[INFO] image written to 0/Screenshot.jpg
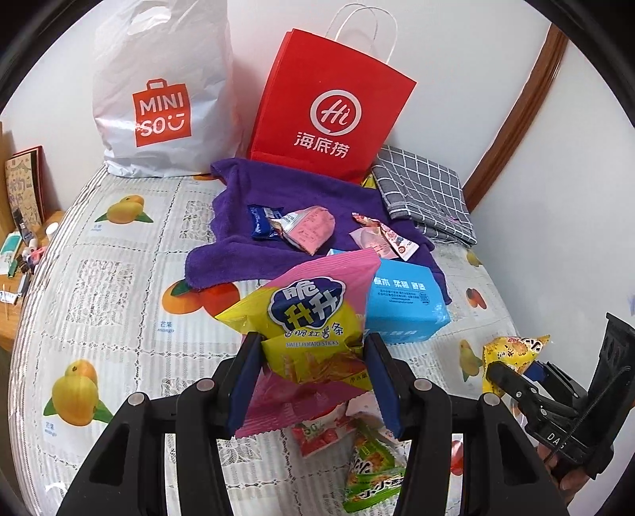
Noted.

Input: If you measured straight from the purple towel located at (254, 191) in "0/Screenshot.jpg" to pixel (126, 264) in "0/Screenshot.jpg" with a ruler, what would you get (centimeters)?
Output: 22.8 cm.
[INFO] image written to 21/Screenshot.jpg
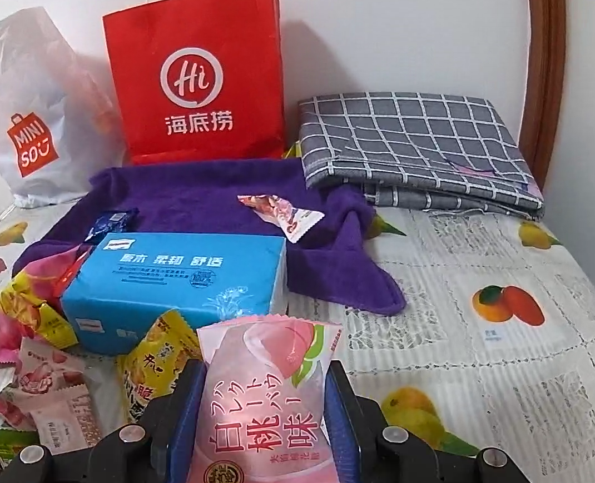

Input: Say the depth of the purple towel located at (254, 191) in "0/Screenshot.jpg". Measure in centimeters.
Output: 36.6 cm.
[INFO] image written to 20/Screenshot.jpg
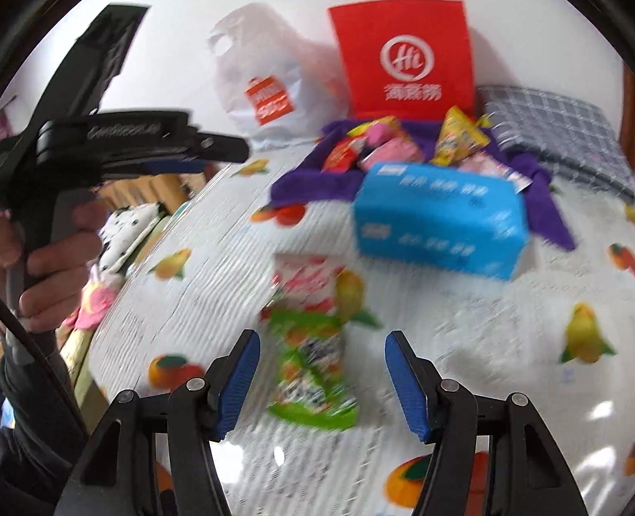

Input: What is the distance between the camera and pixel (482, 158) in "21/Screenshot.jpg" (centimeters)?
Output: 44.9 cm.
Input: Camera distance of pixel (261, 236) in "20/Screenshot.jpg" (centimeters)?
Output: 30.8 cm.
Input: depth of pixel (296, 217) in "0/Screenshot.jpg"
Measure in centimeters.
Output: 29.0 cm.
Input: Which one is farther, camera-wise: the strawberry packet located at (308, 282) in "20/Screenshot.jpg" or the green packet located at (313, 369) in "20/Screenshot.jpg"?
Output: The strawberry packet.
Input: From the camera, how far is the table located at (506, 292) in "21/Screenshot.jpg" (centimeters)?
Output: 28.5 cm.
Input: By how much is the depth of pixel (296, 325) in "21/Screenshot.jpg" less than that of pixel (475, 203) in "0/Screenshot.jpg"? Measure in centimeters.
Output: 56.3 cm.
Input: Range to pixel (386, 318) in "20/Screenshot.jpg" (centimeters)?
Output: 19.6 cm.
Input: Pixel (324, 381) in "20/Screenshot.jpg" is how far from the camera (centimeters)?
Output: 13.6 cm.
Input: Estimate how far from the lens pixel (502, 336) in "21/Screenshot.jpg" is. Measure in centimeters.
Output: 24.1 cm.
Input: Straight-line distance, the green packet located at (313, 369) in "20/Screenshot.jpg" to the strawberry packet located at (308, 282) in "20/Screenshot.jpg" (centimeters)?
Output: 9.1 cm.
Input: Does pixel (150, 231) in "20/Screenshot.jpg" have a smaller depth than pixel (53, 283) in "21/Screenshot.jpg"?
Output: No.
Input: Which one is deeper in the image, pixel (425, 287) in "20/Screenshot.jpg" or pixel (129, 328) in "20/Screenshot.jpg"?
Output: Pixel (129, 328) in "20/Screenshot.jpg".
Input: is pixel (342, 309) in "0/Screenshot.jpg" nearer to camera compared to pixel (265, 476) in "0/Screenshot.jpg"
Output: Yes.
